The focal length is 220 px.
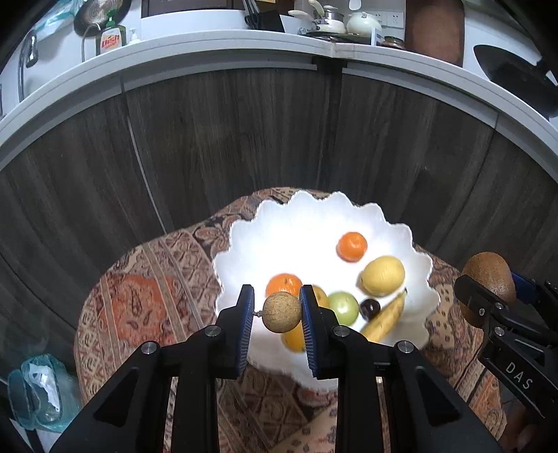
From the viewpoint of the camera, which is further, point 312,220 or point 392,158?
point 392,158

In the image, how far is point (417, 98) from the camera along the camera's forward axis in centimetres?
27.0

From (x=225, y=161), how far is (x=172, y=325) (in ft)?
1.041

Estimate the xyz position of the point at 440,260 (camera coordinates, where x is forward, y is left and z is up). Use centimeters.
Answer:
(32.4, -31.5, -4.6)

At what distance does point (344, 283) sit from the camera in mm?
293

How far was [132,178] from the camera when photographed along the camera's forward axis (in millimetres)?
304

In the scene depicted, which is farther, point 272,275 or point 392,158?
point 392,158

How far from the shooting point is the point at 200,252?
1.095ft

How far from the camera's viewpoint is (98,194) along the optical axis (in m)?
0.274

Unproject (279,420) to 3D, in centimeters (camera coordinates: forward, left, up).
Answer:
(16.8, -0.3, -19.9)

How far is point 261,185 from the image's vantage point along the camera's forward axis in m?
0.503

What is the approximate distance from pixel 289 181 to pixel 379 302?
390 mm

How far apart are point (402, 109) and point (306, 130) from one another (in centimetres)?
24.1

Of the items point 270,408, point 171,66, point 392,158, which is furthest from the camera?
point 392,158

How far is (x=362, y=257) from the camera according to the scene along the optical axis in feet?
1.022

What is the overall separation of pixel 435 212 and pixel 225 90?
0.467 metres

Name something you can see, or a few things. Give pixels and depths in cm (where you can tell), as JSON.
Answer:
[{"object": "dark plum", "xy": [369, 308], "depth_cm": 24.2}, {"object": "brown fruit", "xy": [488, 278]}, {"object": "small tan round fruit", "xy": [281, 312], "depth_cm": 10.8}, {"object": "banana", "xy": [383, 319], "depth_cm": 21.4}, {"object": "lemon", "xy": [382, 275], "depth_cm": 24.7}, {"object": "blue-green plastic bag", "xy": [38, 393]}]

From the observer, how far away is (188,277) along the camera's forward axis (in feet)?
0.980
